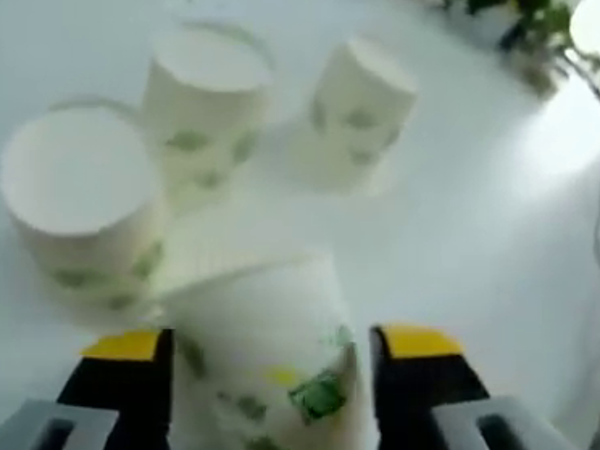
Which is nearer to the camera, would you say: point (228,81) or point (376,13)?

point (228,81)

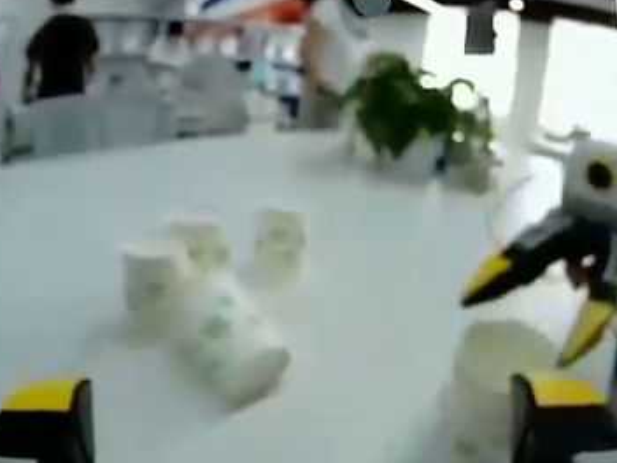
Which is nearer to the camera, would you say: point (274,390) or point (277,246)?

point (274,390)

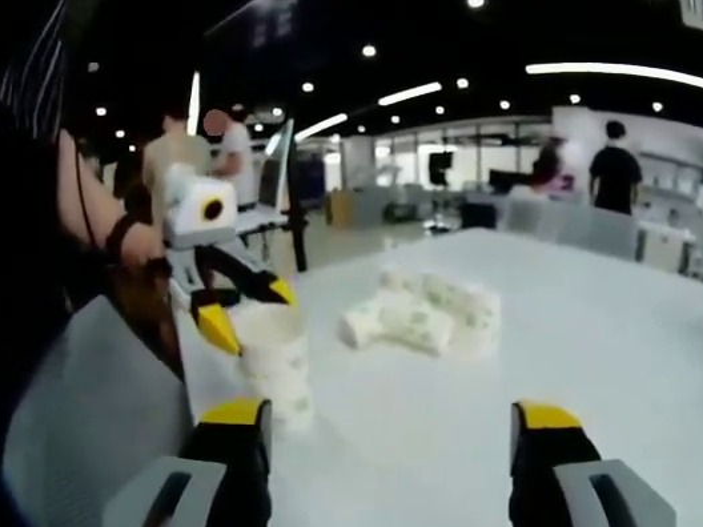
Which is nearer to the camera, would you say: point (561,120) or point (614,216)?

point (614,216)

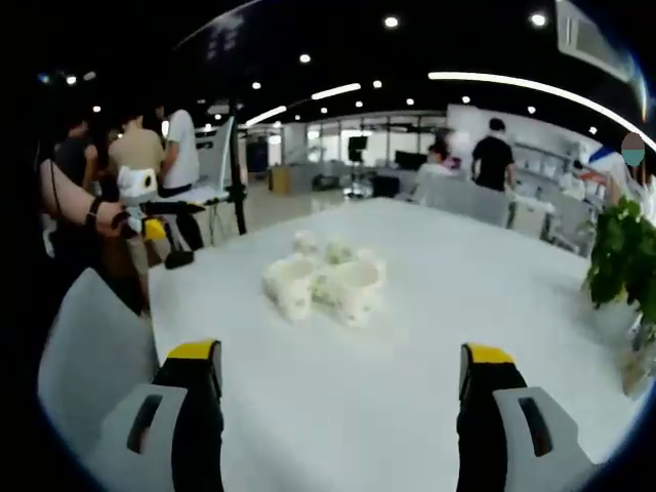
Which is nearer to the camera, would you say: point (331,177) or point (397,388)?

point (397,388)

